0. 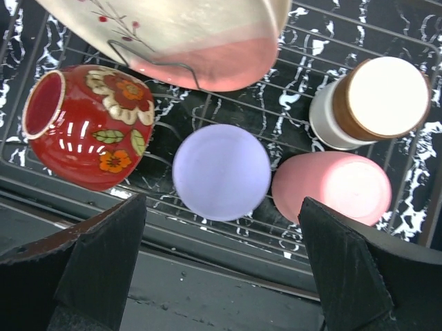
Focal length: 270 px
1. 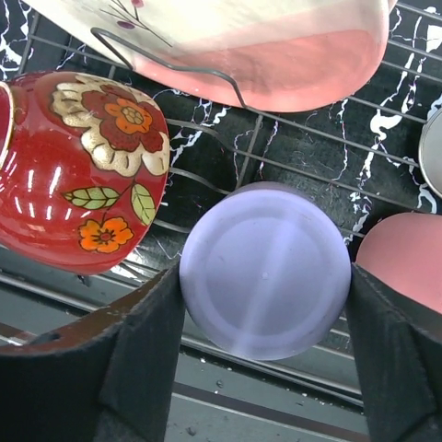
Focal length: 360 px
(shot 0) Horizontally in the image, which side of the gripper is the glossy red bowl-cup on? left
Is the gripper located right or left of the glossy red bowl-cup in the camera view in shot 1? right
